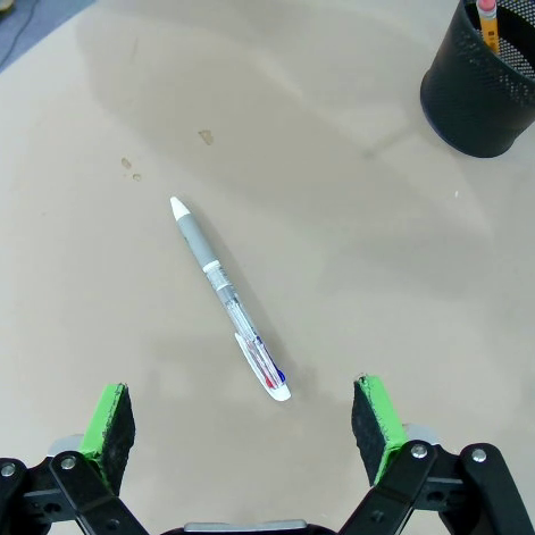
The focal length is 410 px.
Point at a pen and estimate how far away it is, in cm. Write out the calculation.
Location: (270, 377)
Opposite edges: (170, 199), (283, 400)
Size in the image = √((283 − 170)² + (400 − 199)²) = 231 px
Real size ≈ 14.1 cm
Distance from the camera = focal length × real size ÷ size in the image = 410 × 14.1 ÷ 231 = 25.0 cm
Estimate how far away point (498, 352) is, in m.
0.222
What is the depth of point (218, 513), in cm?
23.6
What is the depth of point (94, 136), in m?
0.276
